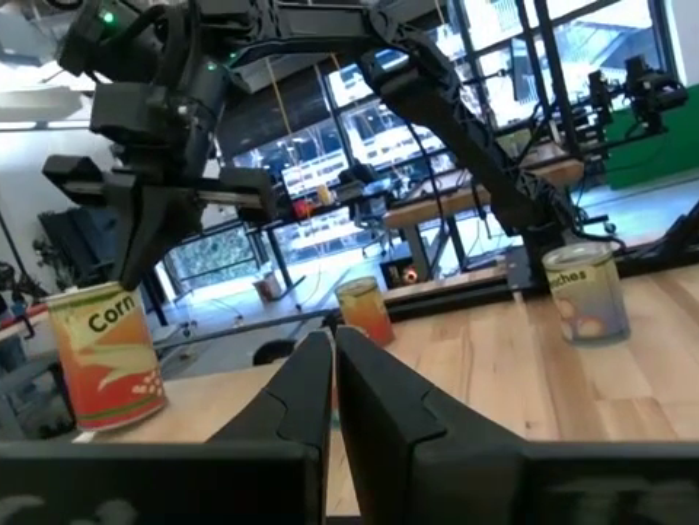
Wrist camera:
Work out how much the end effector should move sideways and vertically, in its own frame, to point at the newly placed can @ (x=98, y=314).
The gripper should go 143mm left and 89mm down.

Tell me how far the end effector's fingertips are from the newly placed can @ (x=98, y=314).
Estimated at 265mm.

